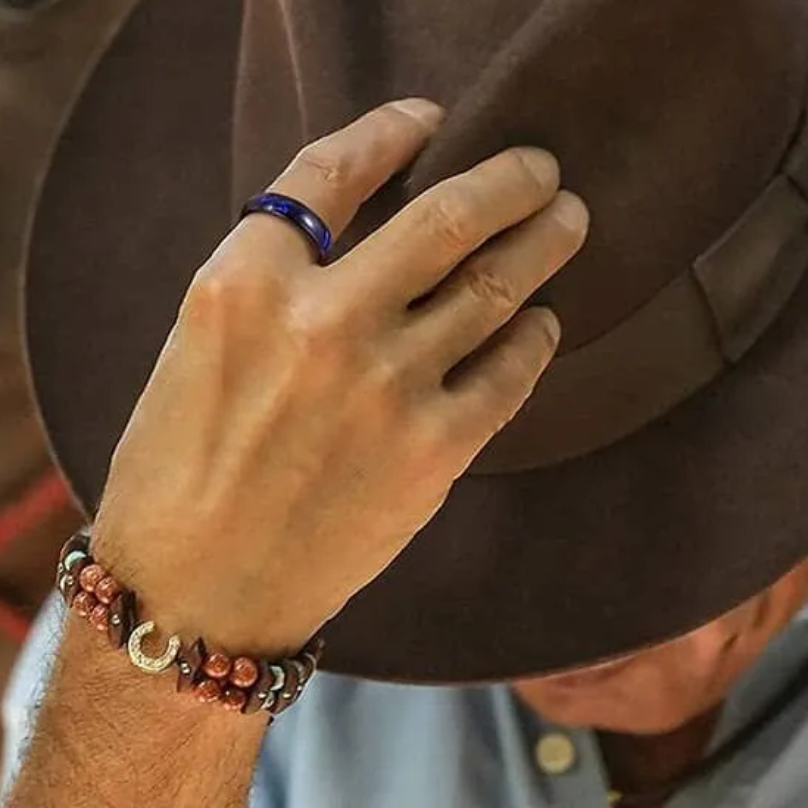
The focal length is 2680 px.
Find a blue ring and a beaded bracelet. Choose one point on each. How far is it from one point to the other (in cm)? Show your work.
Blue ring: at (293, 218), depth ≈ 68.5 cm
Beaded bracelet: at (184, 658), depth ≈ 70.3 cm
Difference across the image ≈ 11.9 cm
Depth difference = 70.3 − 68.5 = 1.8 cm
Total distance = √(difference across the image² + depth difference²) = √(11.9² + 1.8²) = 12.0 cm
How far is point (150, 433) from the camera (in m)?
0.70
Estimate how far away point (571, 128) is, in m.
0.74
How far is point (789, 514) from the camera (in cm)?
76.8
